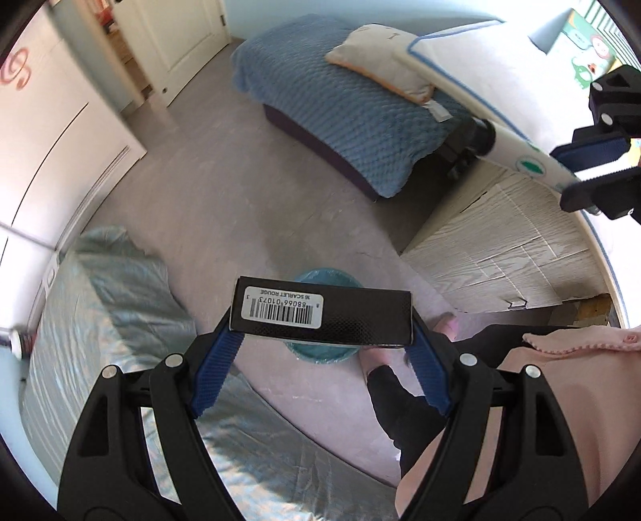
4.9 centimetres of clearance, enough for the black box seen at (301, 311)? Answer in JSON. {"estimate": true}
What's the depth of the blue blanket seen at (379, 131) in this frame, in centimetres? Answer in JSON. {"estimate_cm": 56.1}
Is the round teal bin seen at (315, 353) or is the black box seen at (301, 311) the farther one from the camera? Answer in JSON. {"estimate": "round teal bin"}
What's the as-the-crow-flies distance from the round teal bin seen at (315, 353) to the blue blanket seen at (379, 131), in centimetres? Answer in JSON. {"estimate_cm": 59.0}
